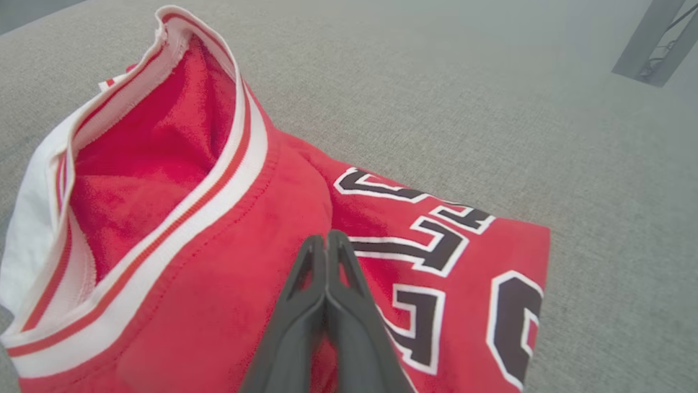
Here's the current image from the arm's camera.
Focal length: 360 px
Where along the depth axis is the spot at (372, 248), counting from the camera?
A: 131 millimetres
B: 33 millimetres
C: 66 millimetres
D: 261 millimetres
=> A
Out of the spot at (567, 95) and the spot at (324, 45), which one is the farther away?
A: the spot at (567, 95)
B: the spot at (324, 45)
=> B
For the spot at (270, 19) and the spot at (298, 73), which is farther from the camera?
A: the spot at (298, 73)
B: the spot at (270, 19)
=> B
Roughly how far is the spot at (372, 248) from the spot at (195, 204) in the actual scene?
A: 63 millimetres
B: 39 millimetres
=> A
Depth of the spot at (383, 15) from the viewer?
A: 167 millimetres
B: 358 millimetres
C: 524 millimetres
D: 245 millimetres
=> B
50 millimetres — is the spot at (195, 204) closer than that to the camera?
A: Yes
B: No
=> B
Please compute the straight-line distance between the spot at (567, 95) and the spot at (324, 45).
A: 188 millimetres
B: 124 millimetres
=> A
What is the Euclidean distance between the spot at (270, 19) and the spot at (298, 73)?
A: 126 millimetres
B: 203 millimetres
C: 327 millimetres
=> A
